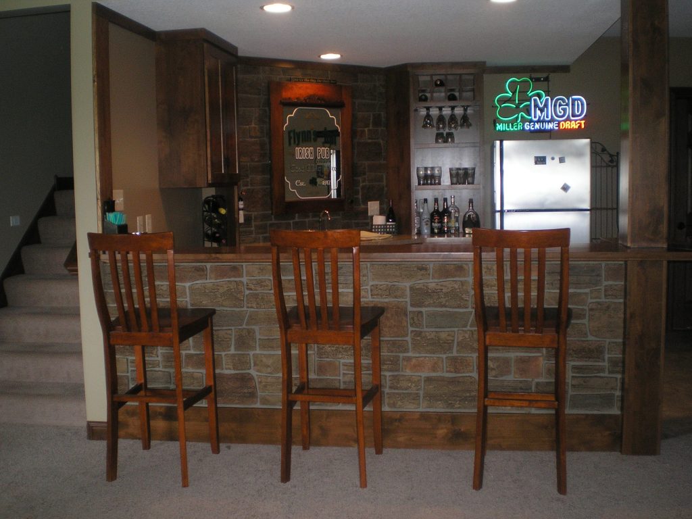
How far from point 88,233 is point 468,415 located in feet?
6.93

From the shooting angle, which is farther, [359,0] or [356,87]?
[356,87]

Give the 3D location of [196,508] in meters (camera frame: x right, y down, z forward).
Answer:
(-0.66, 1.10, 3.21)

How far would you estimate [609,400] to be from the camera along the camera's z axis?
3773 millimetres

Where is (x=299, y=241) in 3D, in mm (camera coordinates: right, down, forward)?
(-202, -78, 3180)

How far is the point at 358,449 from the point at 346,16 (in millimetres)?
2778

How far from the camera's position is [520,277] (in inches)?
146

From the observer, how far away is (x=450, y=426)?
3.85 metres

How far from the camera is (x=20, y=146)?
21.8 feet

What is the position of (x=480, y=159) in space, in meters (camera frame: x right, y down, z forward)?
(1.25, -0.93, 6.76)

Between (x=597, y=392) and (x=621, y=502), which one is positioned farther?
(x=597, y=392)

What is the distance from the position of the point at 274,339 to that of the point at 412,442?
36.2 inches

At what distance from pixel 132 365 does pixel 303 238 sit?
60.1 inches

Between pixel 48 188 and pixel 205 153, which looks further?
pixel 48 188

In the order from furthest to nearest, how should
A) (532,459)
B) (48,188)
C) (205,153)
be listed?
(48,188) → (205,153) → (532,459)

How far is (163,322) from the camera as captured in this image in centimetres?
344

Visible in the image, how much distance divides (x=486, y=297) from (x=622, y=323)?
702 millimetres

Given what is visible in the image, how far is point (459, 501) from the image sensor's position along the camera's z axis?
10.6ft

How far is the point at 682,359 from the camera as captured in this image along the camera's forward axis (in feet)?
18.8

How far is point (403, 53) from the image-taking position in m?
6.11

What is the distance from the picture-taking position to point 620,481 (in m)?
3.41

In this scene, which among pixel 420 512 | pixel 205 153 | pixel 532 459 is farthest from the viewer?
pixel 205 153

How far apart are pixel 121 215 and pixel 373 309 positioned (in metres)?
1.51
